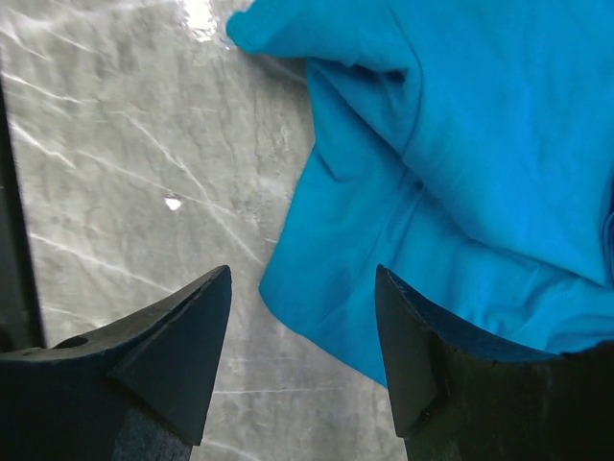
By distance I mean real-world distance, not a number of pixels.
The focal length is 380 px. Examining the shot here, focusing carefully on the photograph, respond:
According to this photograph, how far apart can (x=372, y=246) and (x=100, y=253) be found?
14.0cm

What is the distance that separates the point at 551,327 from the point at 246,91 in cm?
20.7

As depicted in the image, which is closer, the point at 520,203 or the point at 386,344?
the point at 386,344

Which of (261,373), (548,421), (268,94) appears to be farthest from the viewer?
(261,373)

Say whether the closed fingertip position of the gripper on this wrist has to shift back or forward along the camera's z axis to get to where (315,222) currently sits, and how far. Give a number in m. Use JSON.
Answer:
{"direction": "forward", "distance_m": 0.039}

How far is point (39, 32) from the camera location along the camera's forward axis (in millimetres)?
160

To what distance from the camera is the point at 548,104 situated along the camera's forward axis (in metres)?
0.17

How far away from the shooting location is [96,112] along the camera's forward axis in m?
0.17

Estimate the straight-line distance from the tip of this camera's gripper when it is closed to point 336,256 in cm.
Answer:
4.9

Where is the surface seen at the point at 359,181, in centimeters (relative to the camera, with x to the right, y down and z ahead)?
(2.2, -2.3, 18.3)

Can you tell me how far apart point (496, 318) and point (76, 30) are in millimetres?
250

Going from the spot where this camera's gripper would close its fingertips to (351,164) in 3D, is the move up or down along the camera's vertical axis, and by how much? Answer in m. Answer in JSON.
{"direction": "up", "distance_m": 0.048}

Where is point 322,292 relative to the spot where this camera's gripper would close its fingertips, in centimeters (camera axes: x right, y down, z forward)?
(1.0, 1.6, 5.2)

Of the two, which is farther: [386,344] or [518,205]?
[518,205]

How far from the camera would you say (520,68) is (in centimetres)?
16.9

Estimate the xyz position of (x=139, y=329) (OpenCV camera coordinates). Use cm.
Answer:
(-3.9, 2.3, 8.5)

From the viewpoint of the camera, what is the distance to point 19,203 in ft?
0.60

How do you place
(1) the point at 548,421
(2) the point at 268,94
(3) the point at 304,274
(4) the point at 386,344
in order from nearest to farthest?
(1) the point at 548,421
(4) the point at 386,344
(2) the point at 268,94
(3) the point at 304,274

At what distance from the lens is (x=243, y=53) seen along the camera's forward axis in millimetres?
167

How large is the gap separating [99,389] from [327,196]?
0.449ft

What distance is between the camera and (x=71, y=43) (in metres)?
0.16

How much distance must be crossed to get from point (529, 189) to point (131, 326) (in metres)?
0.18

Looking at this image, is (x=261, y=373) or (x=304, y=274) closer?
(x=304, y=274)

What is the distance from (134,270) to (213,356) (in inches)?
3.81

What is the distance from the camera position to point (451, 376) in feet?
0.21

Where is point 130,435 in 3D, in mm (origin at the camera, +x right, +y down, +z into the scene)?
(-35, 40, 72)

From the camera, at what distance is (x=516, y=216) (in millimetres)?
174
